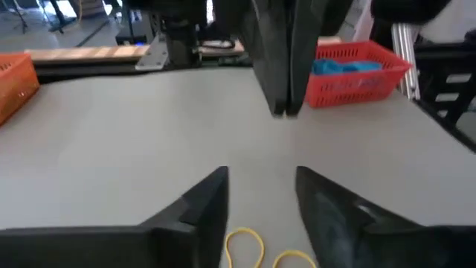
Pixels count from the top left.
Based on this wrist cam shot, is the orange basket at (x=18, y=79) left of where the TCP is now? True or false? True
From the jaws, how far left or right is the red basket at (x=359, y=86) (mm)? The side offset from the fingertips to the red basket at (x=359, y=86) works out to 150 millimetres to the right.
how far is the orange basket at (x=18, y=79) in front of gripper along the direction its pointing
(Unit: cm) The forward distance from the fingertips along the gripper's axis to the orange basket at (x=18, y=79) is 26.3 centimetres.
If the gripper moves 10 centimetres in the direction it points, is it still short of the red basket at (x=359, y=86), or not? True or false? True
